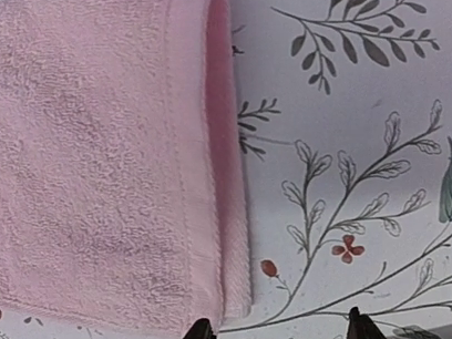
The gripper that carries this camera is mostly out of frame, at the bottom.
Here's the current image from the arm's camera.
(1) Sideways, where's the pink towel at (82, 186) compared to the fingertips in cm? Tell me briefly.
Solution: That's 8.5 cm left.
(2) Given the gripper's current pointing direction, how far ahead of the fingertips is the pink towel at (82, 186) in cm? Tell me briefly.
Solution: About 6.3 cm.
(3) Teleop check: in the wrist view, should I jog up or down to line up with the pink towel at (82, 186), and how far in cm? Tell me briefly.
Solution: Target offset 0.6 cm up.
